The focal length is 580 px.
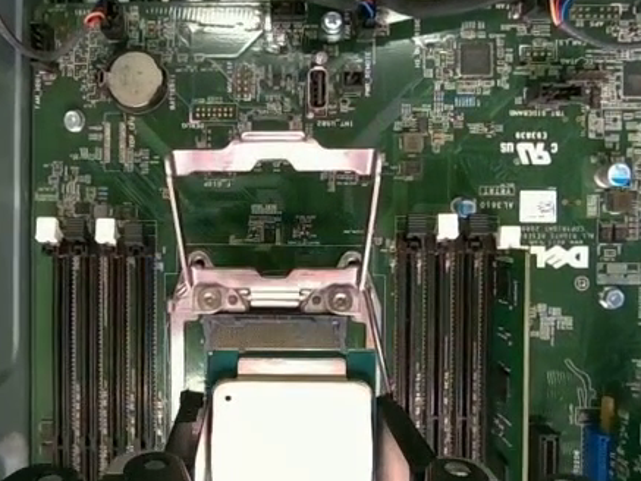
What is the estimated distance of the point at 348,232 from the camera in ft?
0.708

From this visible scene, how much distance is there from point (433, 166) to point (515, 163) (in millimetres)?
30

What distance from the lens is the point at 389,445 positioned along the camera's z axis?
137 millimetres

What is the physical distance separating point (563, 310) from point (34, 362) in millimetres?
197

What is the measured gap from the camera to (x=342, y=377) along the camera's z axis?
0.154 metres

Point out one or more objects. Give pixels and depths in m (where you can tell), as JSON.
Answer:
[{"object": "cpu", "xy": [291, 456], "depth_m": 0.151}, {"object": "socket", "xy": [277, 333]}]

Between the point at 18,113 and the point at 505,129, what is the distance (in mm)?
178

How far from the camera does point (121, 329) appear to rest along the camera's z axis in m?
0.208

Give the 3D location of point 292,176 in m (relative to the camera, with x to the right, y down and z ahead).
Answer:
(-0.011, -0.023, 0.214)

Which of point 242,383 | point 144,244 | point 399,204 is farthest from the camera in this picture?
point 399,204

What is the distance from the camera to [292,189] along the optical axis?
0.214 metres

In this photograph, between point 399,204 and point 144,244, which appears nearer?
point 144,244

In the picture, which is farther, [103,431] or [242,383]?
[103,431]

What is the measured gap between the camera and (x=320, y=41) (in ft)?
0.699

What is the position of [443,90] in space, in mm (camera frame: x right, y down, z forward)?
(45, -55, 217)

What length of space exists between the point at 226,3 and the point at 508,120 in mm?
112

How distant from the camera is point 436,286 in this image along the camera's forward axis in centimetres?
21.5

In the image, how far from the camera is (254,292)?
208 millimetres
